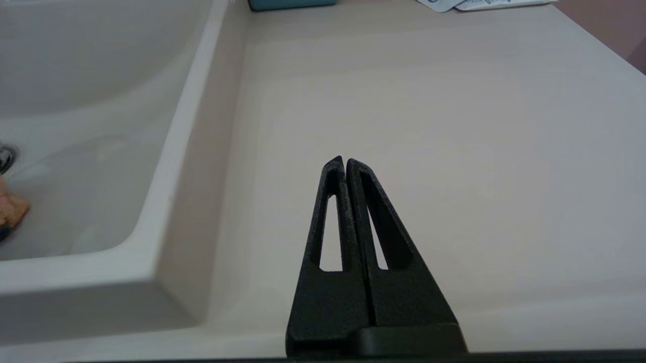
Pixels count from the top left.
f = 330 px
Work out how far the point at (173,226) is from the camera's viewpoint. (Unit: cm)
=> 16.6 centimetres
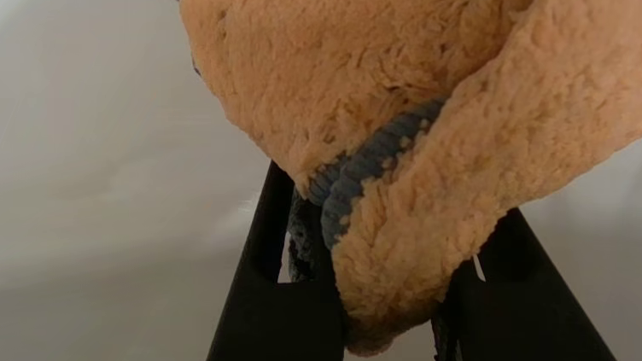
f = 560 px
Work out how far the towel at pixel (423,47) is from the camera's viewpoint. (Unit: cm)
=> 7.6 centimetres
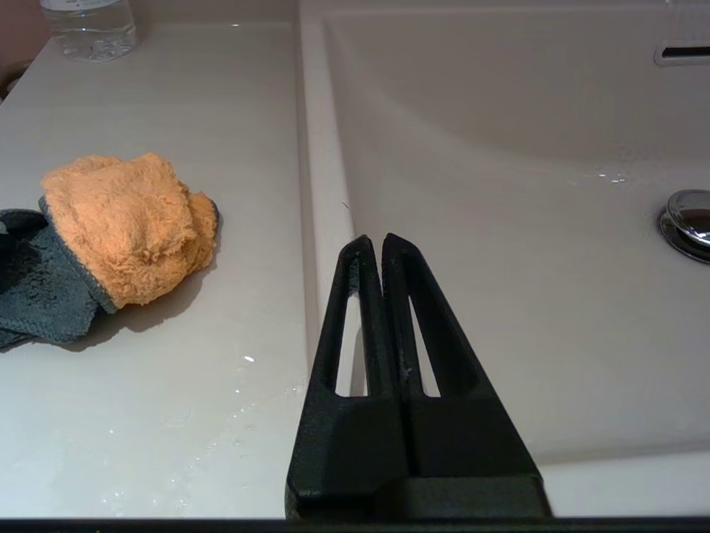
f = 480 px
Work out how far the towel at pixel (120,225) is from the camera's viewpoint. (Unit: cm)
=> 19.5 centimetres
